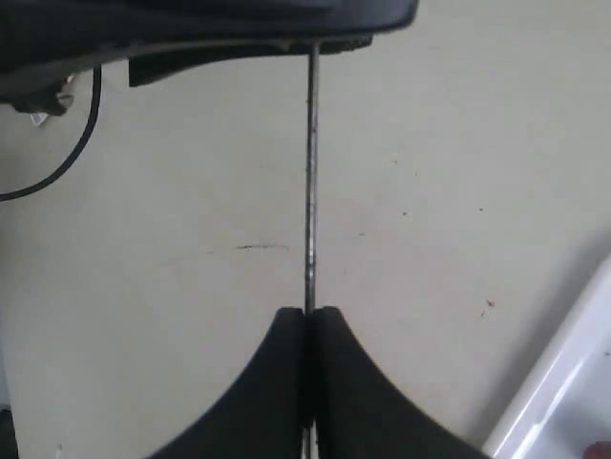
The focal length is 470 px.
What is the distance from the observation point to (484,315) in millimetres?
268

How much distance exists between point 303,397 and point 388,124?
304 mm

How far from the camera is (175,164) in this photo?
547 millimetres

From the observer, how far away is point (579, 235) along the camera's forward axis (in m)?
0.255

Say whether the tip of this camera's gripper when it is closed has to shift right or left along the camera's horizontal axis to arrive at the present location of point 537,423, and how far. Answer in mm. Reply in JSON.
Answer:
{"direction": "right", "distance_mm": 110}

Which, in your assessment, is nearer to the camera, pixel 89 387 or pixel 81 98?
pixel 89 387

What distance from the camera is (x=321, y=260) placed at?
35.7 cm

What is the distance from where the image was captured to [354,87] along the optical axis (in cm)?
41.1

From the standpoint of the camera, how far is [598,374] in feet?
0.732

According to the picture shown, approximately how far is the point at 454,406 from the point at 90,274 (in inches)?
18.03

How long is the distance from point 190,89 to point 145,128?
0.088 m

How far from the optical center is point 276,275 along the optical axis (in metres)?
0.380

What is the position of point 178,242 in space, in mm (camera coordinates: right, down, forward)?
(-129, 32, 483)

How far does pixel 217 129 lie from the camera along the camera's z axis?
52.1cm

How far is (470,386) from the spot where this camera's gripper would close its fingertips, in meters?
0.175

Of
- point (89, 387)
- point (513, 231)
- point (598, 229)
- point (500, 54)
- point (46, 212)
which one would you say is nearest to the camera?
point (598, 229)

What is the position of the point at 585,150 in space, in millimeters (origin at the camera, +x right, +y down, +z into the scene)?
(160, -34, 270)

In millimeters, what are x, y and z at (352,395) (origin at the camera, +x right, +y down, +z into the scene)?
(8, 29, 76)

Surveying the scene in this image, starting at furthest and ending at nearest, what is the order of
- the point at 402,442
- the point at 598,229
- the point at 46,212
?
the point at 46,212, the point at 598,229, the point at 402,442

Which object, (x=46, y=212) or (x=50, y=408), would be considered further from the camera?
(x=46, y=212)

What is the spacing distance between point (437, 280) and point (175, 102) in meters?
0.439

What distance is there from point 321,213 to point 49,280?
1.451 ft

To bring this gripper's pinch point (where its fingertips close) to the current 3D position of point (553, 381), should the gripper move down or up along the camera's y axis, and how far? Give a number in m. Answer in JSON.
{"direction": "down", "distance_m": 0.049}

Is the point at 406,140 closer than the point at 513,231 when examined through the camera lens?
No

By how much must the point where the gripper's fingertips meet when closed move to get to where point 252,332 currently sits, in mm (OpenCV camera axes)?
(-42, 62, 252)

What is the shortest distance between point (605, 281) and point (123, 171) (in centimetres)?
55.1

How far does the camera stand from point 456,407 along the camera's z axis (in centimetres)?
25.8
